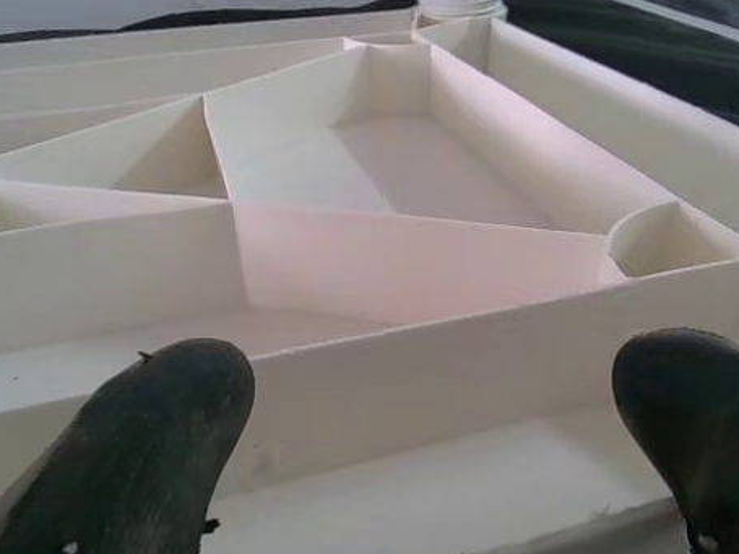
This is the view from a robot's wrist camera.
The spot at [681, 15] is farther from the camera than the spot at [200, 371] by forty-two centimetres.
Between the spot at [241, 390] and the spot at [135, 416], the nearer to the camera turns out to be the spot at [135, 416].
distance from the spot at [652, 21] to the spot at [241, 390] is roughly forty-nine centimetres
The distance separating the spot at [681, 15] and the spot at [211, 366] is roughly fifty-four centimetres.
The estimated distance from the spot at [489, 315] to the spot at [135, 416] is seven centimetres.
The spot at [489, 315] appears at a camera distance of thirteen centimetres.
